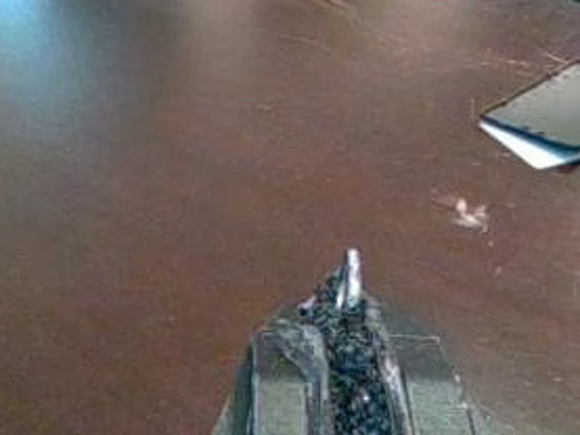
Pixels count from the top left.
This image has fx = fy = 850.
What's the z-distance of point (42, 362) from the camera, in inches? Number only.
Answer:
11.7
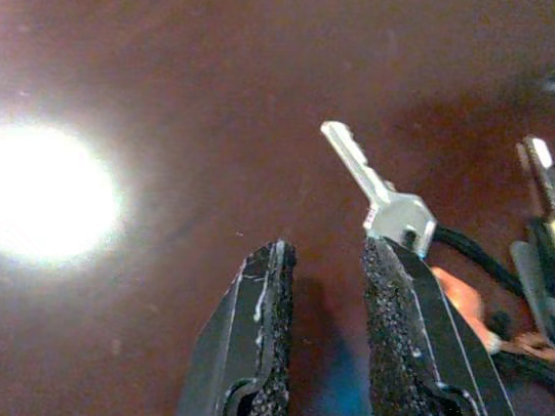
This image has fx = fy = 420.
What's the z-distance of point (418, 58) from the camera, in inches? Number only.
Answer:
6.7
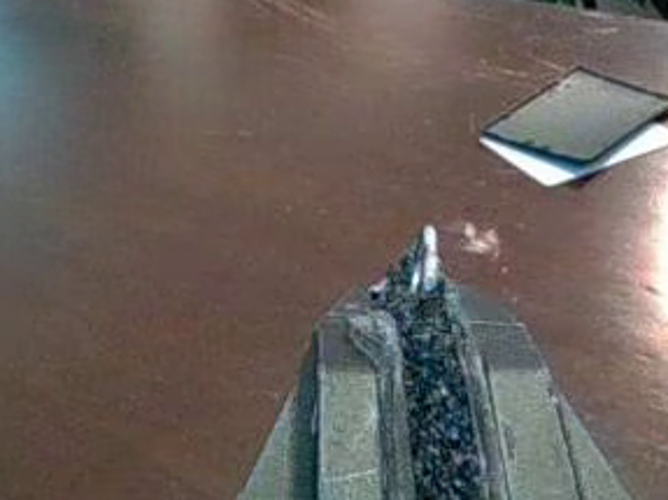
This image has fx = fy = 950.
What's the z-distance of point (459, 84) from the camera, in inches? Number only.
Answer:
19.3
